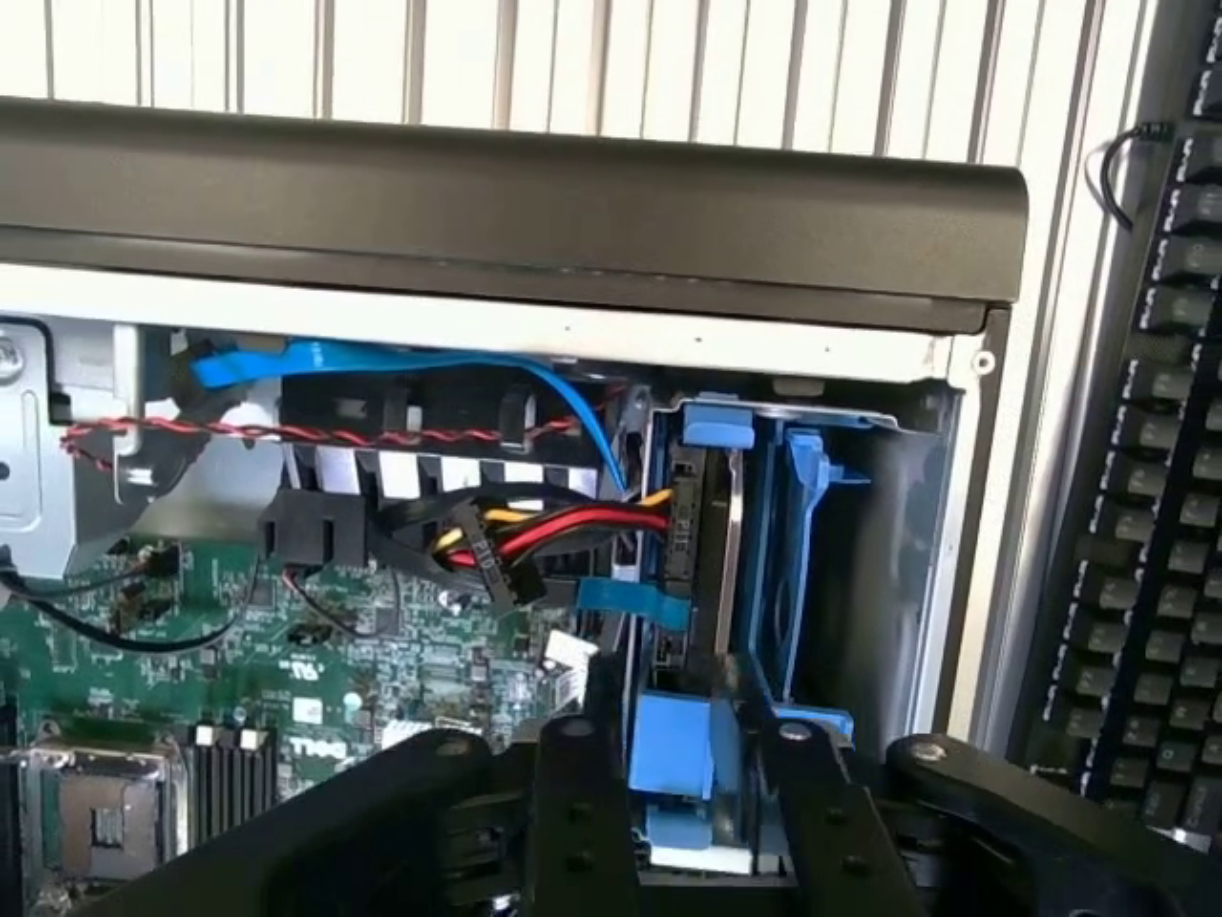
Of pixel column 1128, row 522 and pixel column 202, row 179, pixel column 202, row 179 is higher.
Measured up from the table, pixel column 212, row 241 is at seventeen centimetres.
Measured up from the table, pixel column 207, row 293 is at seventeen centimetres.
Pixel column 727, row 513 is fifteen centimetres above the table.
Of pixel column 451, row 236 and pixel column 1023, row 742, pixel column 451, row 236 is higher.
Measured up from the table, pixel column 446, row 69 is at zero centimetres.
